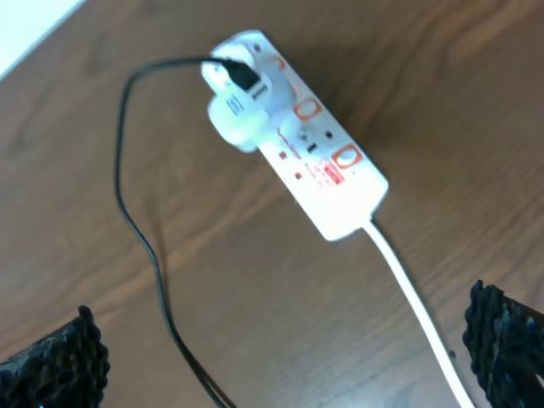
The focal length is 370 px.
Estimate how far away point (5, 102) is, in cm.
45.6
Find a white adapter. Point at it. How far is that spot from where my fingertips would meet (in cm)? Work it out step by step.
Where the fingertips would meet: at (271, 337), depth: about 9.5 cm
White adapter: at (273, 119), depth: about 29.3 cm
Ahead = object depth - fingertip depth = 29.3 - 9.5 = 19.8 cm
Right of the fingertips: about 0.1 cm
Down from the fingertips: about -10.1 cm
Straight-line distance = sqrt(ahead^2 + right^2 + down^2) = sqrt(19.8^2 + 0.1^2 + (-10.1)^2) = 22.2 cm
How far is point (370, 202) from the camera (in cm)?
28.3
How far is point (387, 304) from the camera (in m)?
0.29
